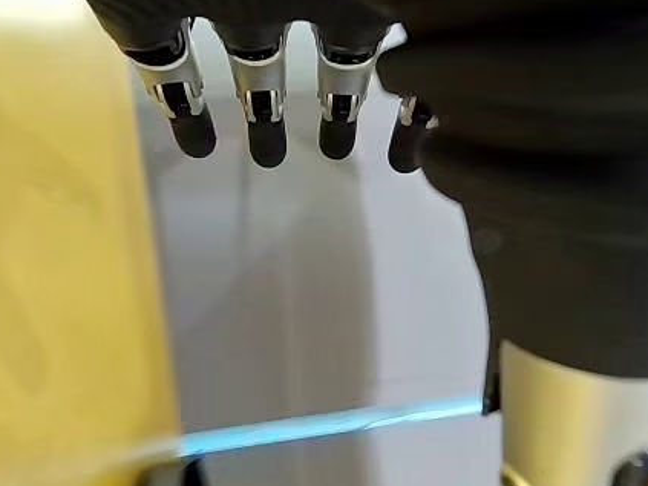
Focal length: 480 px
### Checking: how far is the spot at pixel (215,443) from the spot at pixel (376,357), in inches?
11.0 inches

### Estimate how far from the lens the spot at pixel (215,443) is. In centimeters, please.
68.8 centimeters

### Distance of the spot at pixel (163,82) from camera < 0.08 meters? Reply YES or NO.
NO

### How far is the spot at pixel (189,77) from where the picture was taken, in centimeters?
14.2 centimeters

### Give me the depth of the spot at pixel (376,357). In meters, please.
0.755 meters

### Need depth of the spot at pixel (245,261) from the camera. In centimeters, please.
70.8 centimeters

